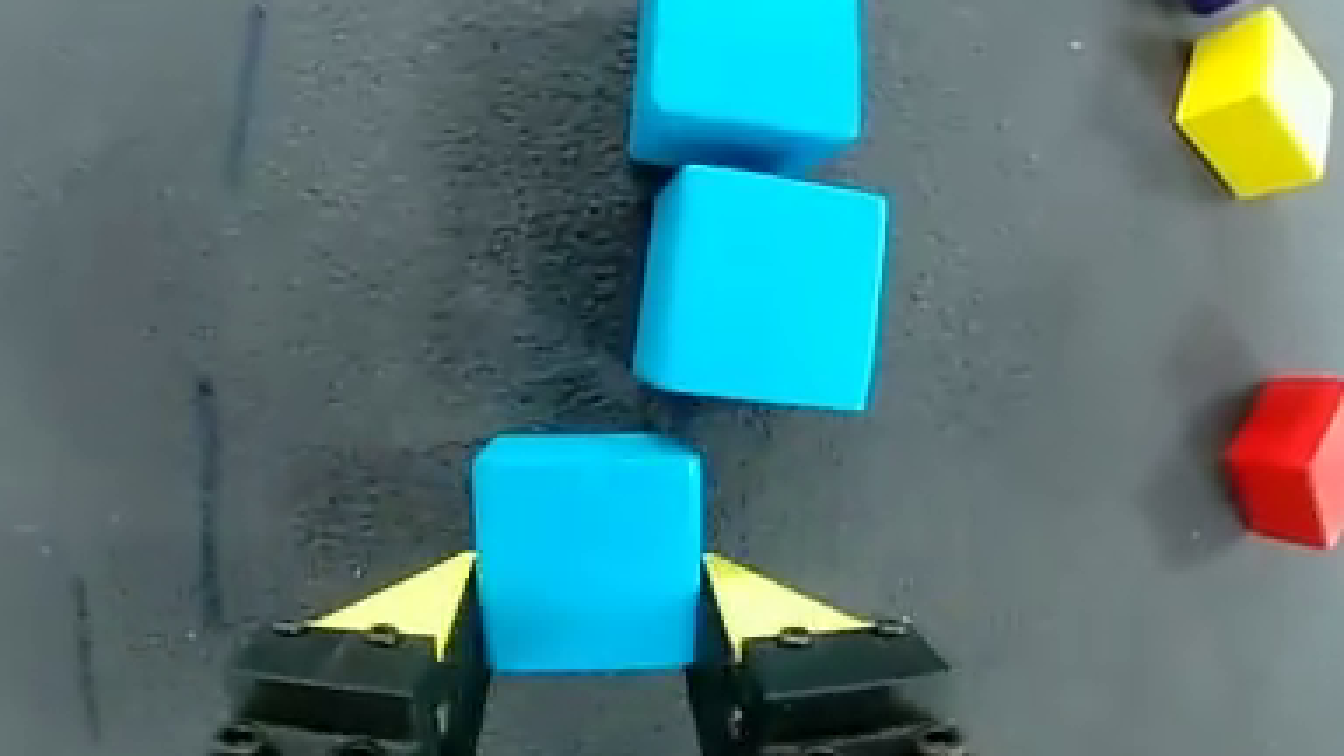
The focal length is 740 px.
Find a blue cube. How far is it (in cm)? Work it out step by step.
Location: (768, 267)
Edge pixels: (749, 398), (778, 179)
Size in the image = √((778 − 749)² + (398 − 179)²) = 221 px
Physical size ≈ 2.9 cm
Depth = focal length × physical size ÷ size in the image = 740 × 2.9 ÷ 221 = 9.7 cm
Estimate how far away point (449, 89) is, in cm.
12.3
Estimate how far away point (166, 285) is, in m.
0.118
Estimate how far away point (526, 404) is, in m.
0.120
